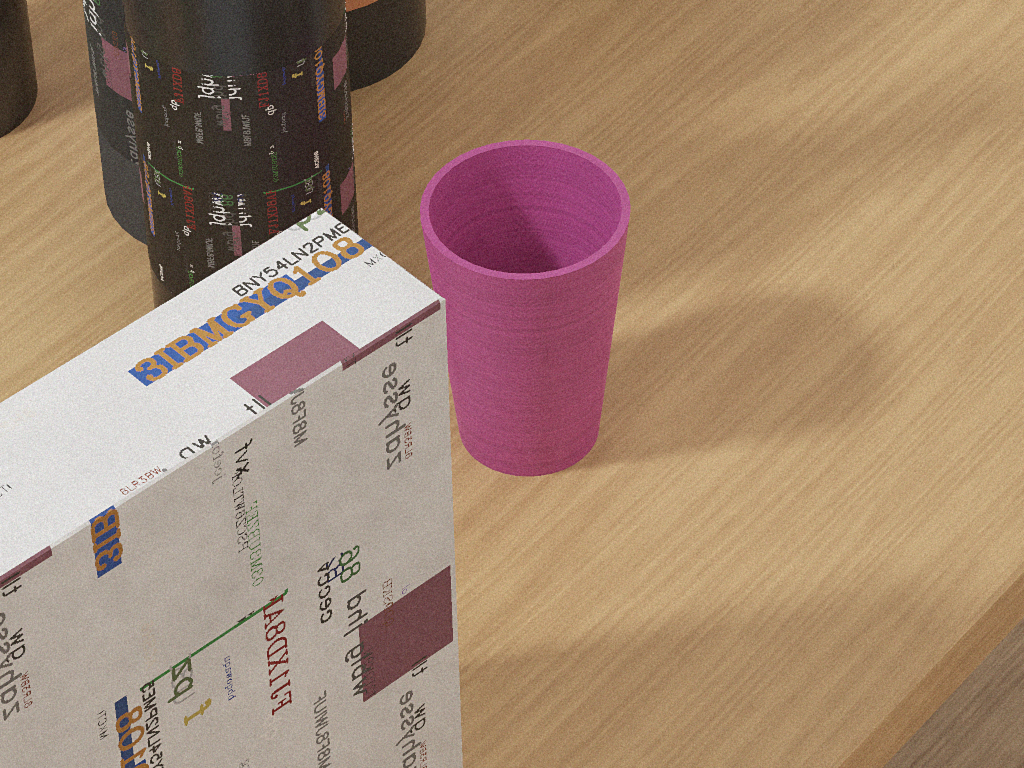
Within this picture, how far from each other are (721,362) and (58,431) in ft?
1.266

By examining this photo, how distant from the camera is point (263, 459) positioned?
3.789ft

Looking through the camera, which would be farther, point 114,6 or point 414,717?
point 114,6

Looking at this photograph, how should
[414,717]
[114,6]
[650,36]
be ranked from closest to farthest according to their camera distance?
1. [414,717]
2. [114,6]
3. [650,36]

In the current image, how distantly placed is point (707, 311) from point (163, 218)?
0.687ft

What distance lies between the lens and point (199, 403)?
114.6 cm

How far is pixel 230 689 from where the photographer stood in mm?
1204

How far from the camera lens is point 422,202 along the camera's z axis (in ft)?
4.506

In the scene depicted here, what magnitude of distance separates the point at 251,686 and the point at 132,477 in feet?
0.364

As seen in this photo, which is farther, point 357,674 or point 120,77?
point 120,77

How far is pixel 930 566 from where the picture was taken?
1391 mm

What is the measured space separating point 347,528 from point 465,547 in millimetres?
201

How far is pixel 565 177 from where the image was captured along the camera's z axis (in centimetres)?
139.8

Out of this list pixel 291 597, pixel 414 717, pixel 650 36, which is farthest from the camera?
pixel 650 36

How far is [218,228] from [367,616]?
0.215 metres

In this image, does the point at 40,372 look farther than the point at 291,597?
Yes

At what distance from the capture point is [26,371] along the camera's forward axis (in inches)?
57.79

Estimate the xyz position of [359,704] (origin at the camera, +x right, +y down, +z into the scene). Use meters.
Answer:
(-0.048, 0.100, 1.259)

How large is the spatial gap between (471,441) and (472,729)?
0.127 m

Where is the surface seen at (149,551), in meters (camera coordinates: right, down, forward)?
(-0.102, 0.047, 1.140)

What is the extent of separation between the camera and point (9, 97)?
61.19 inches

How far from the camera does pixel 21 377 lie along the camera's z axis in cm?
146.6

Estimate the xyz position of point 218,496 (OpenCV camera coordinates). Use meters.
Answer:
(-0.084, 0.032, 1.149)
